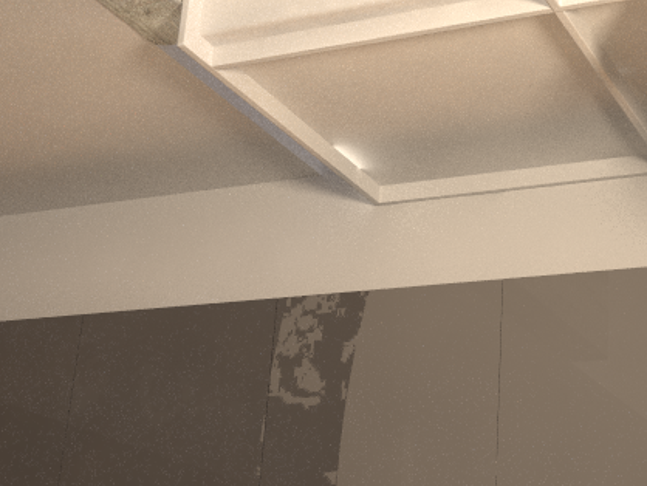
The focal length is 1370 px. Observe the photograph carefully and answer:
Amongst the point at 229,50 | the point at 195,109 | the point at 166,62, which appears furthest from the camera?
the point at 195,109

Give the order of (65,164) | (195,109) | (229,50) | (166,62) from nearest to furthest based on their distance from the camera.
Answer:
1. (229,50)
2. (166,62)
3. (195,109)
4. (65,164)

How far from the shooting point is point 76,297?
13.9 feet

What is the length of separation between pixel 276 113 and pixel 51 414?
103 centimetres

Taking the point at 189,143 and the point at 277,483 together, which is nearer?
the point at 277,483

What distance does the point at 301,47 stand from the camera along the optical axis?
9.78 ft

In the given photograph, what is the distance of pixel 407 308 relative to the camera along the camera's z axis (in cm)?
326

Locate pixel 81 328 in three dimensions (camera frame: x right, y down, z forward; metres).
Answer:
(-0.65, 0.23, 3.71)

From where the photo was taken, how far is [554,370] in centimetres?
303

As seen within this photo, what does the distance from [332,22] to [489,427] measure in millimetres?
963

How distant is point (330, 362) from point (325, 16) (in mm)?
865

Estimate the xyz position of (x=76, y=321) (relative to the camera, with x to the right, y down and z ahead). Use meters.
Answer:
(-0.66, 0.21, 3.73)

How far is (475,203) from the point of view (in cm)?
368

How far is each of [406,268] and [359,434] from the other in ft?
2.13

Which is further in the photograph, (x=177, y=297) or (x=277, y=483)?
(x=177, y=297)

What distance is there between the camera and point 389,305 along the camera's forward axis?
329 centimetres

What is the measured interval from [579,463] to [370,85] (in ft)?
3.26

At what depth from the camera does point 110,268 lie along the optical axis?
4.21 m

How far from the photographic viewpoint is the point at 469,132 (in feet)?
11.2

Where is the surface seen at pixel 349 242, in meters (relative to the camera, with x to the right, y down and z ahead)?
(0.07, 0.00, 3.83)

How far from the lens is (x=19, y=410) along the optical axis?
3720mm

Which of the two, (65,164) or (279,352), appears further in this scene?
(65,164)

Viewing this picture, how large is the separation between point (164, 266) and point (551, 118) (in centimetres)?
136
